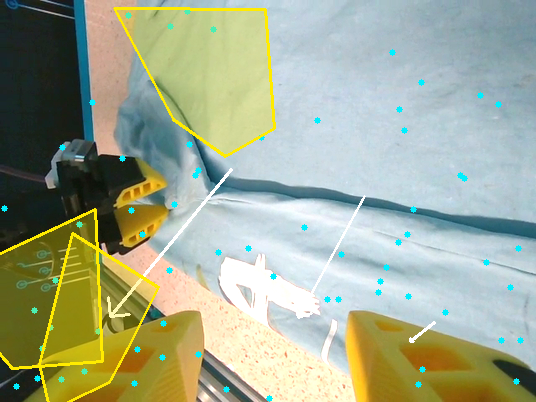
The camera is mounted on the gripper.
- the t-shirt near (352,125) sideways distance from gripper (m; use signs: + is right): 0.055
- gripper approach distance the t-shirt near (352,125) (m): 0.158
